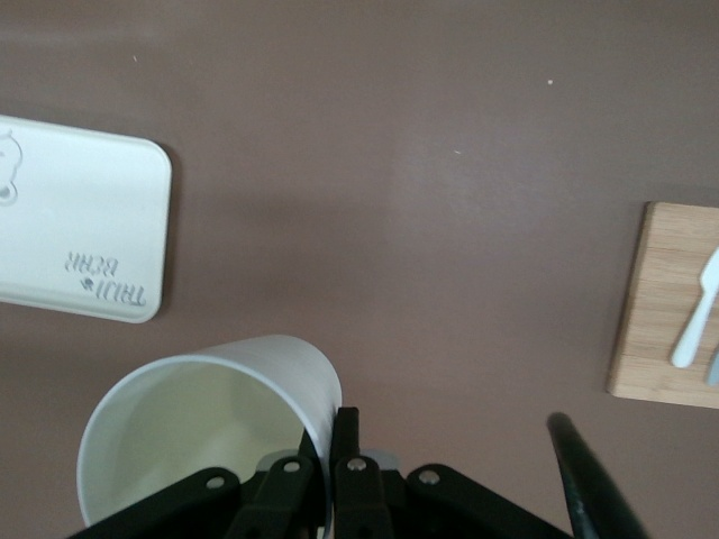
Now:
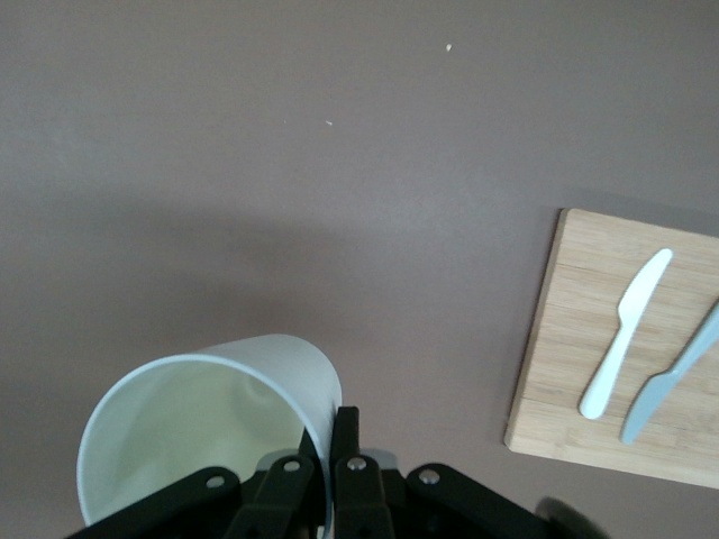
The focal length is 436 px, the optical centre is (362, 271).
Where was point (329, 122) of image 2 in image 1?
[458, 152]
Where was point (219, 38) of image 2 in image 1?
[368, 94]
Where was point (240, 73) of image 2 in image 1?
[386, 120]
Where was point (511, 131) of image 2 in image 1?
[604, 144]
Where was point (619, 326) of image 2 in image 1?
[701, 292]
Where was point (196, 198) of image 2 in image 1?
[357, 220]
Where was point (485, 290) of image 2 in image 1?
[588, 272]
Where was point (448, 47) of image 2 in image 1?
[550, 82]
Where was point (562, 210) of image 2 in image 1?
[649, 203]
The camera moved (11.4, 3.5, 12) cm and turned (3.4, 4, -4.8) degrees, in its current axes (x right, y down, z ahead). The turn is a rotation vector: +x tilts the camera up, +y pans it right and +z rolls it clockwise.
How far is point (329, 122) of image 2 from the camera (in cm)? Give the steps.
Match in image 1: (458, 152)
Lens distortion: small
Without the rotation = (458, 152) rotated by (-3.4, -4, 4.8) degrees = (434, 188)
Disparity in x = 434 - 329 = 105 px
Pixels from centre = 434 - 362 = 72 px
Depth = (focal length * move right - pixels from centre * move ahead) / disparity = (436 * 11.4 - 72 * 12) / 105 = (4970.4 - 864) / 105 = 4106.4 / 105 = 39.1 cm
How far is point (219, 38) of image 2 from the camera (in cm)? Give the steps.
Match in image 1: (368, 94)
Lens distortion: small
Without the rotation = (368, 94) rotated by (-3.4, -4, 4.8) degrees = (351, 123)
Disparity in x = 351 - 219 = 132 px
Pixels from centre = 351 - 362 = -11 px
Depth = (focal length * move right - pixels from centre * move ahead) / disparity = (436 * 11.4 - (-11) * 12) / 132 = (4970.4 - (-132)) / 132 = 5102.4 / 132 = 38.7 cm
